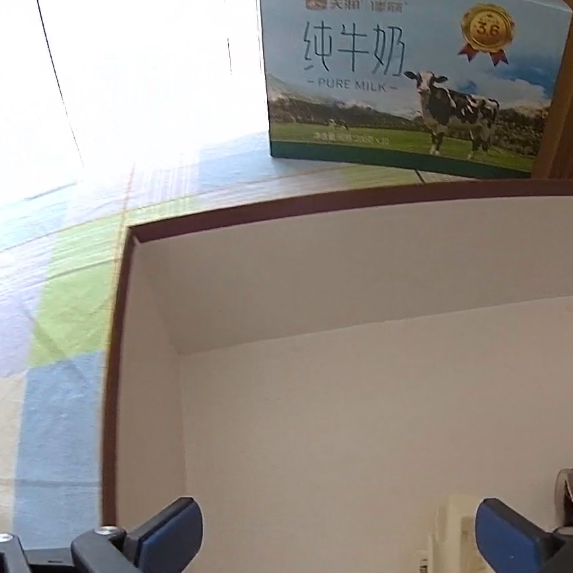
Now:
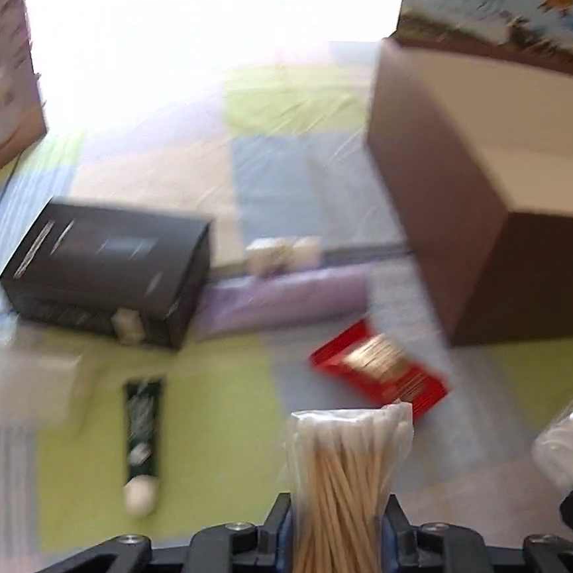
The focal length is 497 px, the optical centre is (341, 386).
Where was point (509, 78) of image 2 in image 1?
[360, 231]
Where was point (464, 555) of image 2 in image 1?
on the gripper
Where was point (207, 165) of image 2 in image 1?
out of view
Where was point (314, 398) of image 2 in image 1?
out of view
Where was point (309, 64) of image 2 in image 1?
[158, 201]
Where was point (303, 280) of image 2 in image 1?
out of view
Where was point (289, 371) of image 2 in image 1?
out of view
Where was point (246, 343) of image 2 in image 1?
out of view
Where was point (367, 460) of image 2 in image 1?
out of view
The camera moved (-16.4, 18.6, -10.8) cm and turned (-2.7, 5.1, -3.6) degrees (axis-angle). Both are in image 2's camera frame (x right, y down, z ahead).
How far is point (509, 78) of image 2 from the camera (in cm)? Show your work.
Match in image 1: (360, 231)
Lens distortion: too large to triangulate
Depth ≈ 37.8 cm
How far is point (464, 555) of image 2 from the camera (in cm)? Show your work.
Match in image 1: it moves with the camera, so can't triangulate
Depth ≈ 8.9 cm
